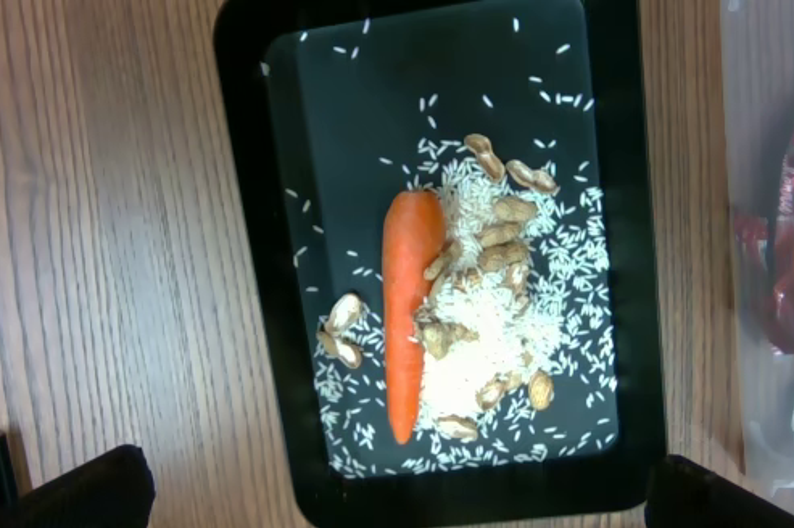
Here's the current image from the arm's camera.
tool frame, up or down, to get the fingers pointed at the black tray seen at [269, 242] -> Down.
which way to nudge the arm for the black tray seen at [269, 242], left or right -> left
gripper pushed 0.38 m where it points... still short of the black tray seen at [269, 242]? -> No.
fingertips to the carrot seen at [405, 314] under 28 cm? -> Yes.
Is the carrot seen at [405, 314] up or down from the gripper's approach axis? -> Down.
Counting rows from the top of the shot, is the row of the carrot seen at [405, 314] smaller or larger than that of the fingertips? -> Smaller.
